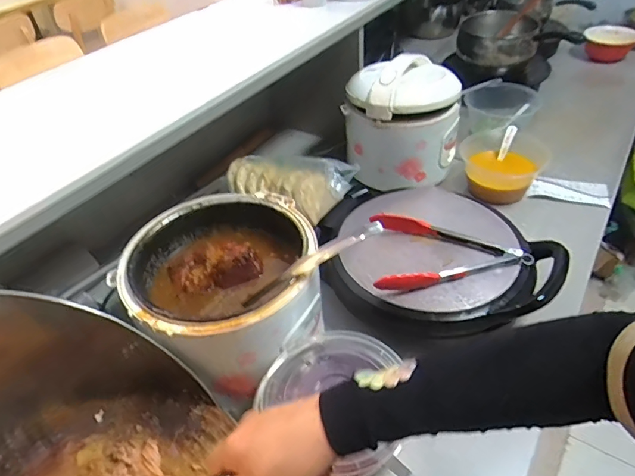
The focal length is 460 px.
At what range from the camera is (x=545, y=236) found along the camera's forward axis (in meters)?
0.999

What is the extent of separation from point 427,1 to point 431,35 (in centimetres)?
11.2

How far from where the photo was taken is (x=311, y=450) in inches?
12.93

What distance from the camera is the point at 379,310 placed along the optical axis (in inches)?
26.18

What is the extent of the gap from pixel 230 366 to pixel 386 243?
1.022 ft

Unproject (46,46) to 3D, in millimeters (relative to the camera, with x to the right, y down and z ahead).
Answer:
(-1184, -840, 2031)

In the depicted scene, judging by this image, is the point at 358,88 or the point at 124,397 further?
the point at 358,88

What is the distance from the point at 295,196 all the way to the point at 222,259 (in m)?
0.288

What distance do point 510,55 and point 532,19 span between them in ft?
0.323

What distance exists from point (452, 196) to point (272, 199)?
1.093ft

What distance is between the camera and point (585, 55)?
1.381m

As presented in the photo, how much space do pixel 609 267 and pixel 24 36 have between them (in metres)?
2.822

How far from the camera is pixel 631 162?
1602mm

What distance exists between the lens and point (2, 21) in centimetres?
220.6

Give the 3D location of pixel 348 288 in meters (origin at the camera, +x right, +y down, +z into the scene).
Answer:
(0.047, 0.076, 0.700)

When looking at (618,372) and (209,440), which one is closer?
(618,372)

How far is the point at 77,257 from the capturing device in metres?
0.807

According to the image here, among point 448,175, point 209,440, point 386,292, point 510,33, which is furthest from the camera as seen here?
point 510,33

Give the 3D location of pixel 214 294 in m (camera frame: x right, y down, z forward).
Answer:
(-0.140, 0.077, 0.631)

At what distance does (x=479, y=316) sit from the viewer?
25.05 inches

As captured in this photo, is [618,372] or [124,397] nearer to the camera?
[618,372]

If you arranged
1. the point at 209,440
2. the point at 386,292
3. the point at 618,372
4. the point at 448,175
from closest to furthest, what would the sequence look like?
the point at 618,372, the point at 209,440, the point at 386,292, the point at 448,175

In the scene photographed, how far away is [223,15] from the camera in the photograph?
104.0 cm
